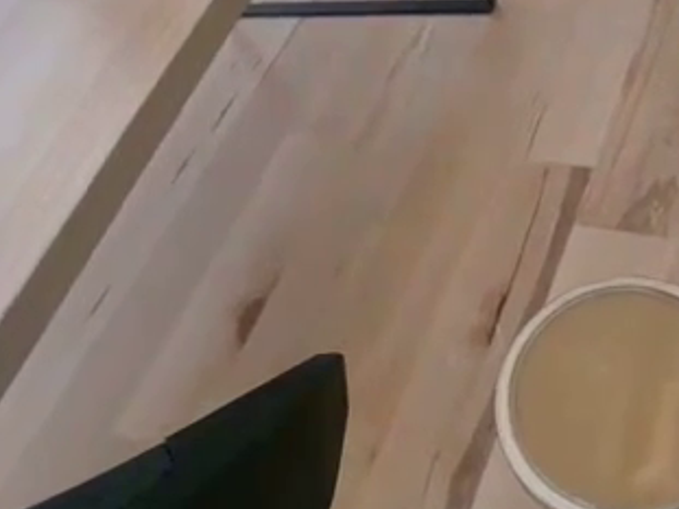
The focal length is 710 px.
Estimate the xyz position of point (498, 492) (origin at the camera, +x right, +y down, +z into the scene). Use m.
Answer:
(0.059, 0.088, 0.253)

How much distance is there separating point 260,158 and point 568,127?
17.2 cm

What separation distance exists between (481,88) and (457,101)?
0.047 feet

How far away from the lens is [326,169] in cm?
38.3

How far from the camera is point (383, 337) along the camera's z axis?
12.23 inches

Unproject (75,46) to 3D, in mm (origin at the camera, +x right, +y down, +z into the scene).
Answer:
(-80, -65, 241)

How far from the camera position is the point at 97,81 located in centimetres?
22.5

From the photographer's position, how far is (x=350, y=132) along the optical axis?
1.282ft

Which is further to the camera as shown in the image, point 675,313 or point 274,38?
point 274,38

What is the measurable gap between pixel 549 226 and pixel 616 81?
8.9cm

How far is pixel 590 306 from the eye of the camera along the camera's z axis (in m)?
0.158

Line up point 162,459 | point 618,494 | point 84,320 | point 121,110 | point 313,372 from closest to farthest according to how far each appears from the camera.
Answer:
point 162,459
point 313,372
point 618,494
point 121,110
point 84,320

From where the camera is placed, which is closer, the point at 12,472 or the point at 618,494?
the point at 618,494

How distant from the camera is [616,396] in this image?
14.6cm

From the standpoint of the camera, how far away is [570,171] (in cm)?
31.5

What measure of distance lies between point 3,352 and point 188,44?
0.324 ft

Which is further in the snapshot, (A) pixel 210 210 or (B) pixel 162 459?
(A) pixel 210 210

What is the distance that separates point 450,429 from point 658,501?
0.482ft

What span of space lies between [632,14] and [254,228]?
22.7cm

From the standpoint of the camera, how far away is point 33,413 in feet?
1.233

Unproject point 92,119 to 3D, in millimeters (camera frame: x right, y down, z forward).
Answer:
(-67, -38, 215)

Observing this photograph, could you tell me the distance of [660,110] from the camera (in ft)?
1.022

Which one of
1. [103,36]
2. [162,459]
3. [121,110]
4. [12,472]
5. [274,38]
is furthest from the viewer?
[274,38]
